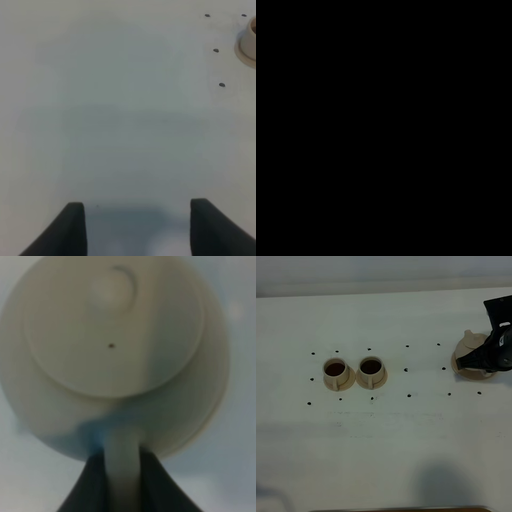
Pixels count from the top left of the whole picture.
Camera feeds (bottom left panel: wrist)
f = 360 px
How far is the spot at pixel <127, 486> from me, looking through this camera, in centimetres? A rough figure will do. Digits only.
10
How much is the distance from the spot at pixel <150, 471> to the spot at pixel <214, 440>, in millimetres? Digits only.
110
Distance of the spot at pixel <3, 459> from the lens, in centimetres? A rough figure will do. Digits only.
19
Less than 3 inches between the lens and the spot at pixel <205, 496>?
Nope
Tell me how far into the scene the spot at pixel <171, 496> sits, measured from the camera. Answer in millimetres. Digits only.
89
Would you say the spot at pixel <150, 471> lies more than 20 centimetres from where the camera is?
Nope
